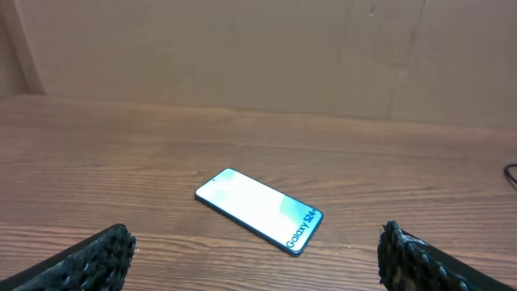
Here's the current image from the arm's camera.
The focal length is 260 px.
Q: gripper pushed 10 centimetres where it points... still short of the phone? Answer yes or no.
A: Yes
